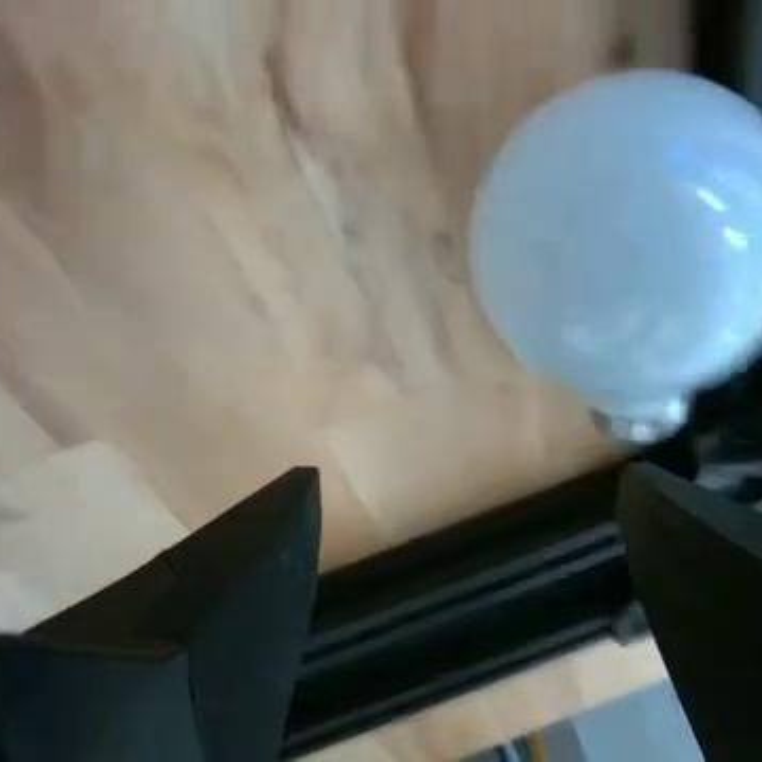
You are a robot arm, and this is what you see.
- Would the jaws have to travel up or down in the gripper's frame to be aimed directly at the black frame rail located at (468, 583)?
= down
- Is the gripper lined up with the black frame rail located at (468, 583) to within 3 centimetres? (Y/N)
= N
